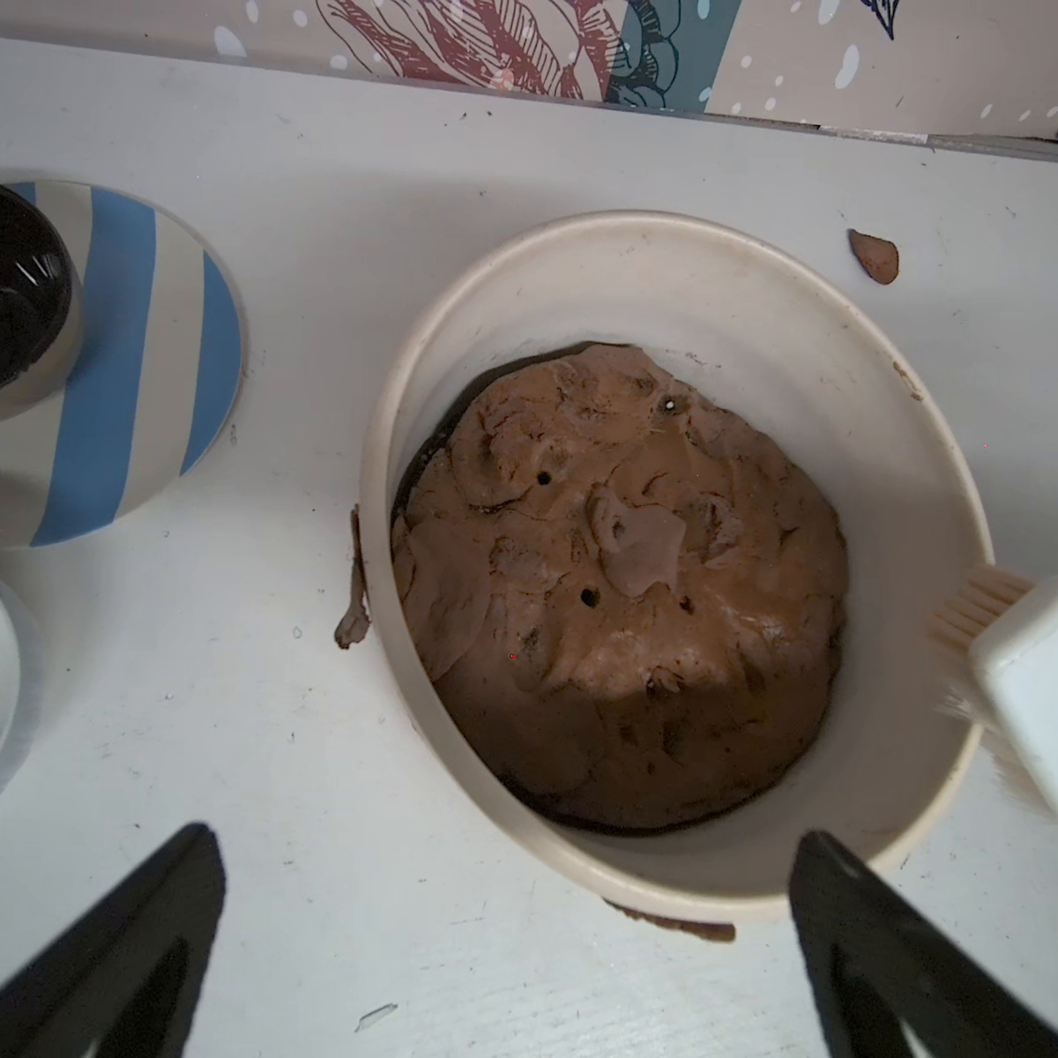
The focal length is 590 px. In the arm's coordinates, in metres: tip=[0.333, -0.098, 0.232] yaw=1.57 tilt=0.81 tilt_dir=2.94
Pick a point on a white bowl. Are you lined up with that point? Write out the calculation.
White bowl: pixel (672, 284)
Going straight down, the gripper lands at: (471, 812)
Error right in the image: about 0.079 m
Error up in the image: about 0.170 m
Image right, in the arm's axes = (cos(yaw), sin(yaw)) = (cos(1.57), sin(1.57)) = (0.001, 1.000)
Image up, in the arm's axes = (-sin(yaw), cos(yaw)) = (-1.000, 0.001)
Move = error right * image right + error up * image up = 0.079 * (0.001, 1.000) + 0.170 * (-1.000, 0.001) = (-0.170, 0.079) m
Goal = tip + move = (0.333, -0.098) + (-0.170, 0.079) = (0.163, -0.019) m
Distance to move = sqrt((-0.170)^2 + 0.079^2) = 0.187 m
Lined up (within 0.02 m)? 0.187 >= 0.02, so no
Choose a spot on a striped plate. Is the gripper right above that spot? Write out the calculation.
Striped plate: pixel (37, 479)
Going straight down, the gripper lands at: (471, 812)
Error right in the image: about -0.199 m
Error up in the image: about 0.131 m
Image right, in the arm's axes = (cos(yaw), sin(yaw)) = (cos(1.57), sin(1.57)) = (0.001, 1.000)
Image up, in the arm's axes = (-sin(yaw), cos(yaw)) = (-1.000, 0.001)
Move = error right * image right + error up * image up = -0.199 * (0.001, 1.000) + 0.131 * (-1.000, 0.001) = (-0.131, -0.199) m
Goal = tip + move = (0.333, -0.098) + (-0.131, -0.199) = (0.202, -0.297) m
Distance to move = sqrt((-0.131)^2 + (-0.199)^2) = 0.238 m
Lined up (within 0.02 m)? 0.238 >= 0.02, so no
